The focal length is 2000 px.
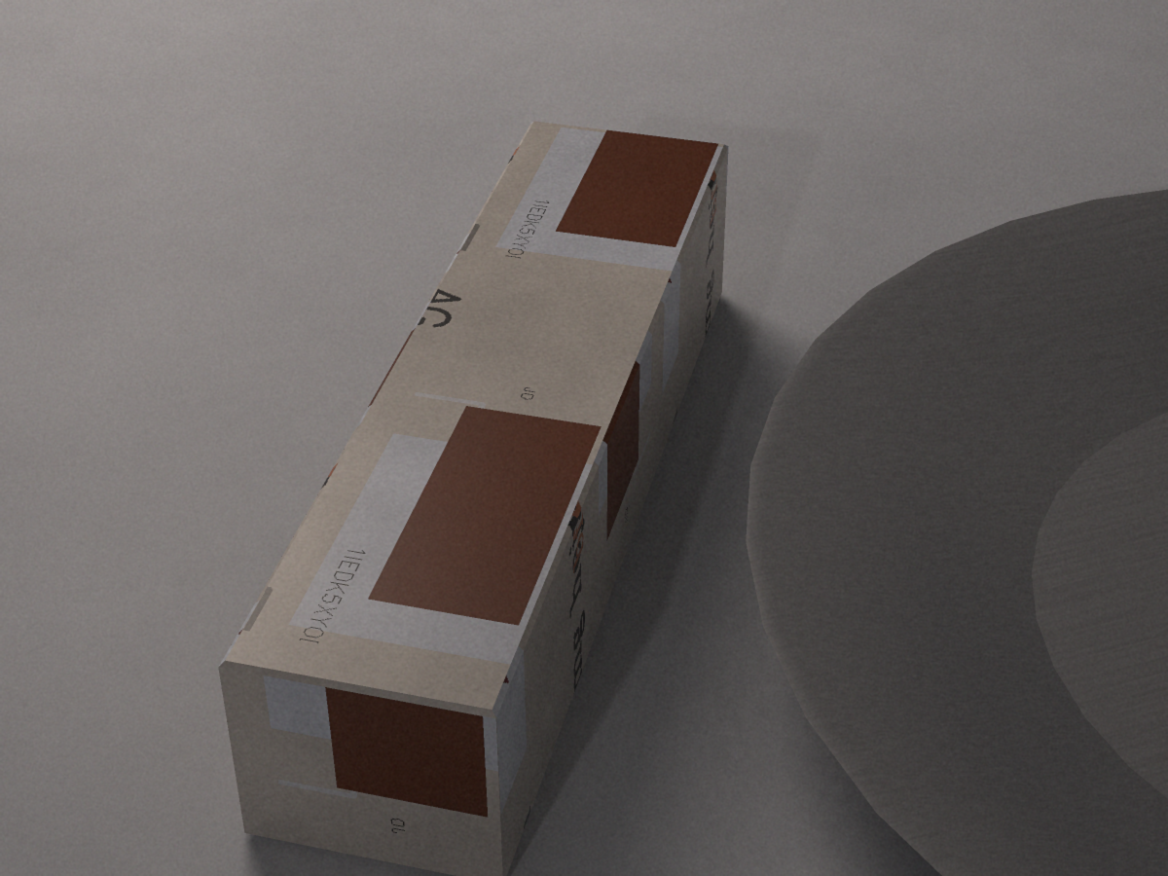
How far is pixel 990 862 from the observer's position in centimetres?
28.2

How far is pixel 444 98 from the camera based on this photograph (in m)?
0.501

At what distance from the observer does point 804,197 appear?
1.518 feet

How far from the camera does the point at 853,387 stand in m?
0.373

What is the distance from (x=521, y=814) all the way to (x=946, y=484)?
4.18 inches

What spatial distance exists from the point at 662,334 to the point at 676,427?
3.3cm

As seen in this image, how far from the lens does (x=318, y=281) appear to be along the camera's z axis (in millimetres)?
435

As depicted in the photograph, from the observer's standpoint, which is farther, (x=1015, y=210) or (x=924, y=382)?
(x=1015, y=210)

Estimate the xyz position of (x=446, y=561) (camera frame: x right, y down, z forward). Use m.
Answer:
(-0.021, 0.019, 0.306)

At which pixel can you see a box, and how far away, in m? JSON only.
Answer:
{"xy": [481, 513], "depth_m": 0.315}

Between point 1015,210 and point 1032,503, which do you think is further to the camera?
point 1015,210

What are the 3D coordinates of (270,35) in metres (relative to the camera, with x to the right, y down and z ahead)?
(-0.083, -0.106, 0.530)

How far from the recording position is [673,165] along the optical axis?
1.314 ft

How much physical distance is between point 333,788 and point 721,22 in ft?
0.972

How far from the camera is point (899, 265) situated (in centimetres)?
44.0

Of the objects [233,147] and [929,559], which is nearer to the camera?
[929,559]

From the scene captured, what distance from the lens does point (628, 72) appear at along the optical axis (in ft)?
1.680

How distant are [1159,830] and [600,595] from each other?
99mm
